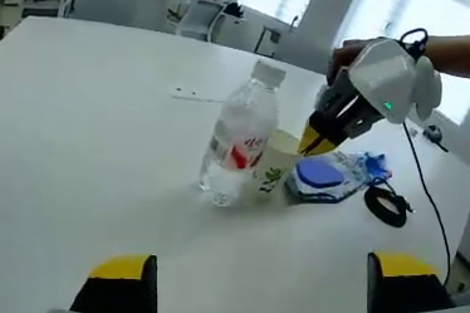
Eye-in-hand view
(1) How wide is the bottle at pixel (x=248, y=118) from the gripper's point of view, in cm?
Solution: 6 centimetres
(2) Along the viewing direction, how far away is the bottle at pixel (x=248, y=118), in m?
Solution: 0.26 metres
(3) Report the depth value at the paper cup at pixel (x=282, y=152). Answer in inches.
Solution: 13 inches
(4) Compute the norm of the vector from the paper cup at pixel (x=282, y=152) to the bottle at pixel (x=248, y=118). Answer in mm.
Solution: 79 millimetres
